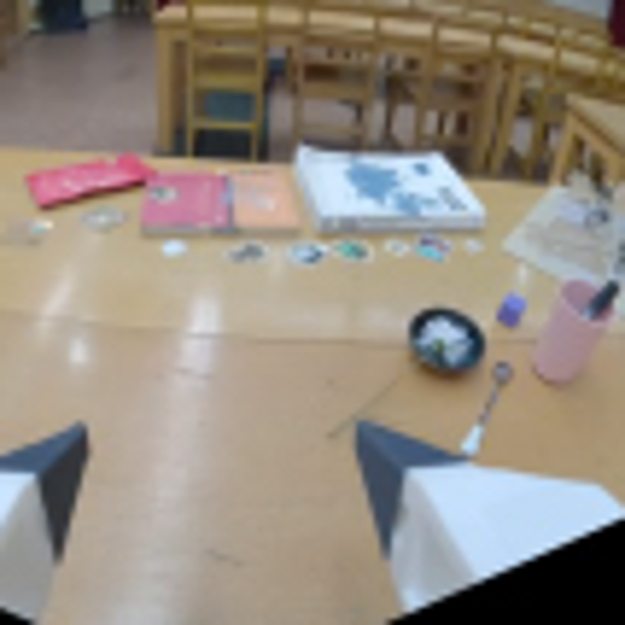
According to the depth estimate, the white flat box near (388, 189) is eighty centimetres from the camera.
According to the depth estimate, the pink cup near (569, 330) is fifty-one centimetres from the camera.
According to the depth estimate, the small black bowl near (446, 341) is fifty-five centimetres from the camera.
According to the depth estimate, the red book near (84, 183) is seventy-five centimetres from the camera.
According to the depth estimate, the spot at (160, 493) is forty-one centimetres from the camera.
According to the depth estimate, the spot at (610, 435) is fifty-one centimetres from the camera.
